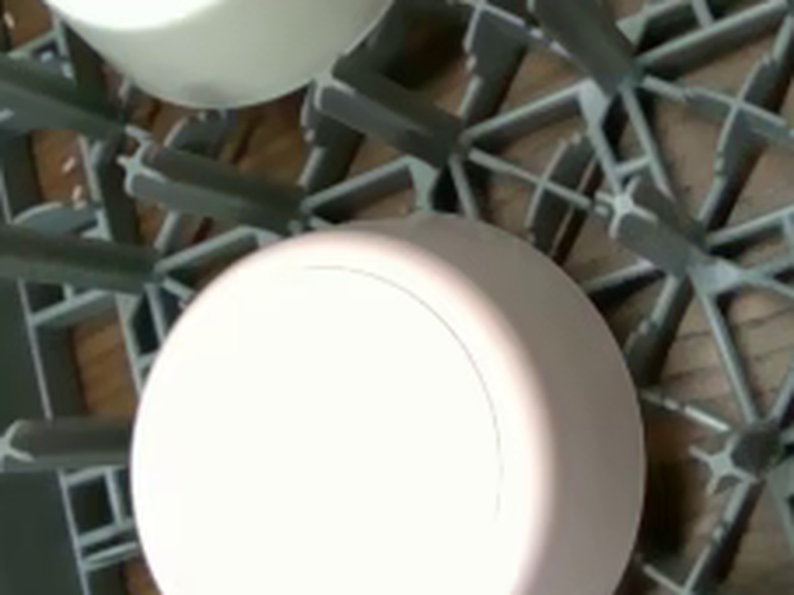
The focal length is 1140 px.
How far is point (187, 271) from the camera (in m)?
0.347
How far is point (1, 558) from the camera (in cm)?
31.2
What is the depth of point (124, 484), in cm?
34.4
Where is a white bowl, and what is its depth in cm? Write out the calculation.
Location: (386, 421)
Edges: (134, 463), (641, 463)
Span in pixels = 641 - 134 = 507 px
Actual span ≈ 11.0 cm
Depth = focal length × actual span / span in pixels = 1140 × 11.0 / 507 = 24.7 cm
